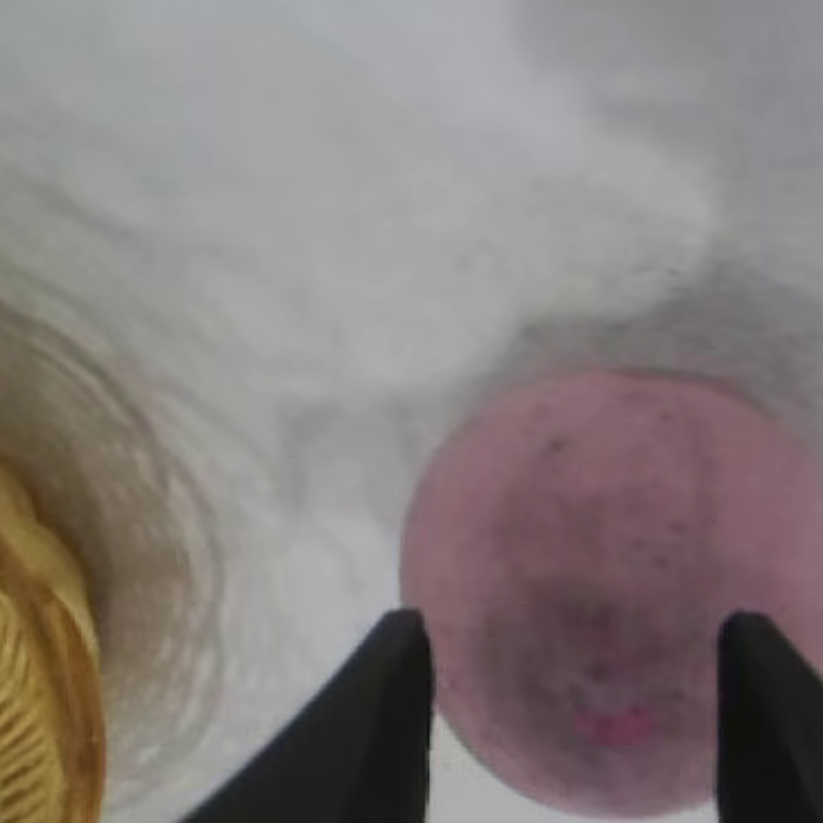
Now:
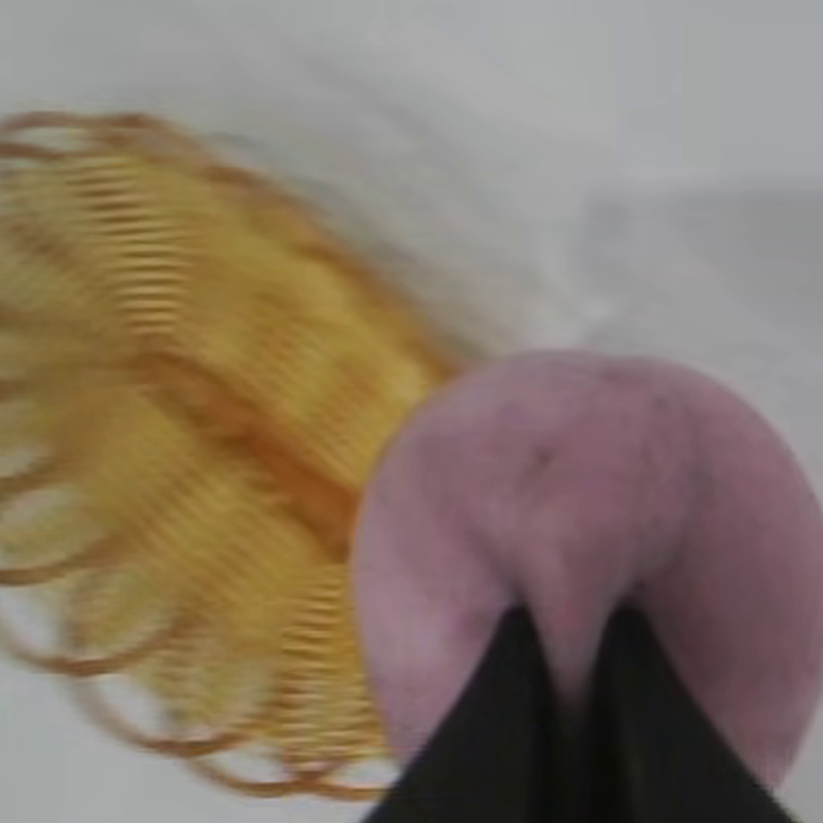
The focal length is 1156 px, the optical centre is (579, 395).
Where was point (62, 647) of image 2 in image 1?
out of view
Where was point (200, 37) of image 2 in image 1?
out of view
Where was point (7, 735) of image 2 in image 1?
out of view
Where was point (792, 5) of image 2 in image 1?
out of view
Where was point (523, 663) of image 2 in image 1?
on the gripper
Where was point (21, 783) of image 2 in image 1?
out of view
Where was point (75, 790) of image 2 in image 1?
out of view
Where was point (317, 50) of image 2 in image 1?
out of view
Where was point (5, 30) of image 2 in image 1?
out of view
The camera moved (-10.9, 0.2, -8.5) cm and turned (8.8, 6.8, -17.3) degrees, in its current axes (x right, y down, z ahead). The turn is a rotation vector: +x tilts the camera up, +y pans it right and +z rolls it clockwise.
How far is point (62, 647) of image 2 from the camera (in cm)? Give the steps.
Match in image 1: out of view, so can't triangulate
Depth by eye ≈ 30.3 cm
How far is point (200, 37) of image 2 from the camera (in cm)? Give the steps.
Match in image 1: out of view, so can't triangulate
Depth by eye ≈ 28.5 cm
